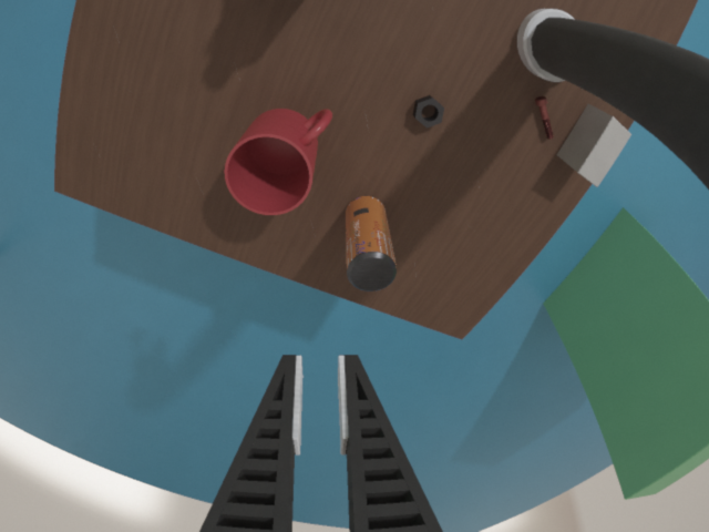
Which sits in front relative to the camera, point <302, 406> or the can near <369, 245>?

can near <369, 245>

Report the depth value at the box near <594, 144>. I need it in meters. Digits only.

0.39

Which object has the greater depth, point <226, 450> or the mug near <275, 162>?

point <226, 450>

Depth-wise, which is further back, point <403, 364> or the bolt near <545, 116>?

point <403, 364>

